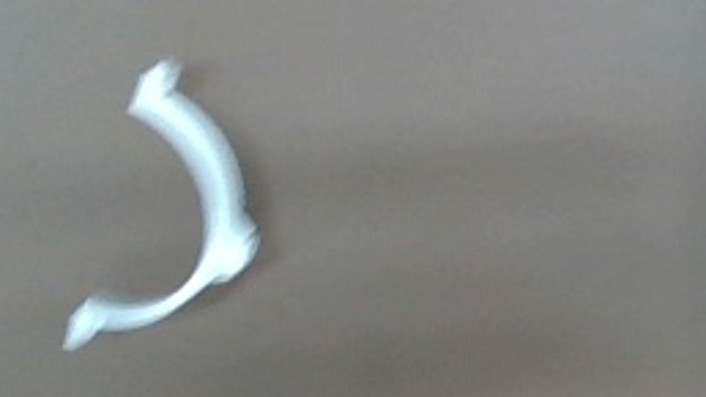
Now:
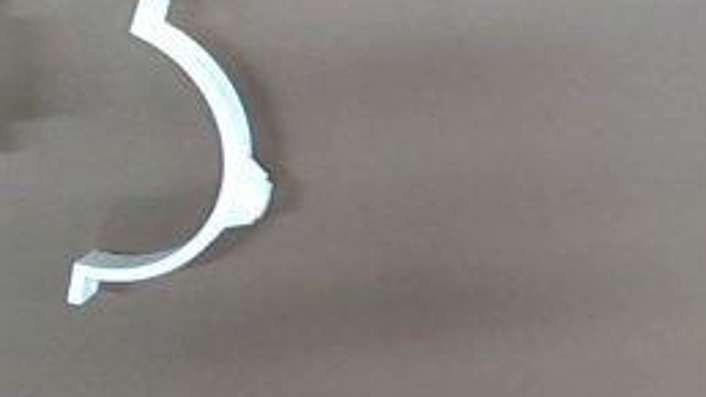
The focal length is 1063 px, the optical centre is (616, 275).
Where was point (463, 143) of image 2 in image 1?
[424, 211]
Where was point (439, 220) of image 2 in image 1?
[401, 279]
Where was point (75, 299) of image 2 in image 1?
[76, 341]
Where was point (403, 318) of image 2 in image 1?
[368, 368]
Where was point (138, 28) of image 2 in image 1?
[139, 103]
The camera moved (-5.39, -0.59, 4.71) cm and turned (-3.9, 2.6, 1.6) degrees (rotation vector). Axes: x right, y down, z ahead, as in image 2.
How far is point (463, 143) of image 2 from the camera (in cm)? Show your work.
Match in image 1: (424, 211)
Lens distortion: small
Corrected for the turn = (424, 211) rotated by (3.9, -2.6, -1.6) degrees = (370, 143)
Shift in x = 370 - 463 = -93 px
Pixels from centre = 370 - 616 = -246 px
Depth = (focal length * move right - pixels from centre * move ahead) / shift = (1063 * (-5.39) - (-246) * 4.71) / (-93) = (-5729.57 - (-1158.66)) / (-93) = -4570.91 / (-93) = 49.1 cm
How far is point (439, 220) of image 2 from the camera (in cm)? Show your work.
Match in image 1: (401, 279)
Lens distortion: small
Corrected for the turn = (401, 279) rotated by (3.9, -2.6, -1.6) degrees = (349, 213)
Shift in x = 349 - 439 = -90 px
Pixels from centre = 349 - 616 = -267 px
Depth = (focal length * move right - pixels from centre * move ahead) / shift = (1063 * (-5.39) - (-267) * 4.71) / (-90) = (-5729.57 - (-1257.57)) / (-90) = -4472 / (-90) = 49.7 cm
